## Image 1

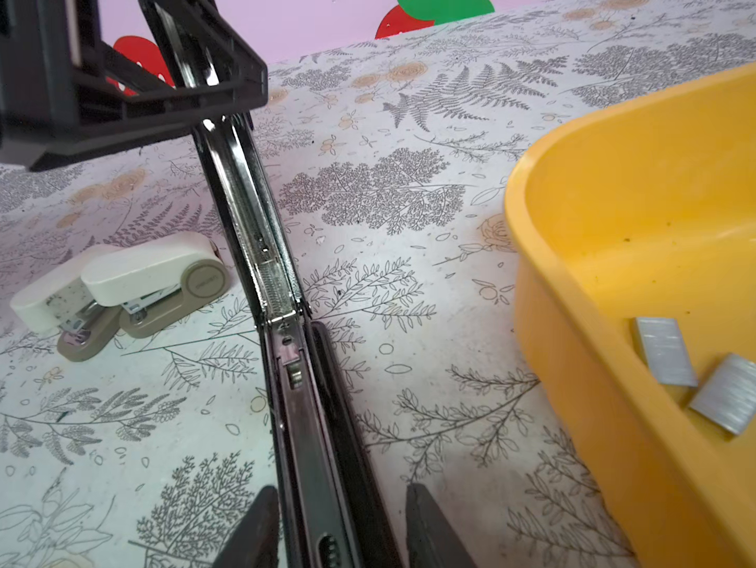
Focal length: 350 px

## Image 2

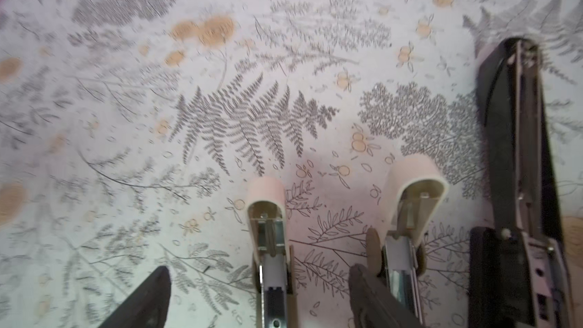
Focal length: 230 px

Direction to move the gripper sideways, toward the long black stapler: right.
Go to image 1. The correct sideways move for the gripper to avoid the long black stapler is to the right.
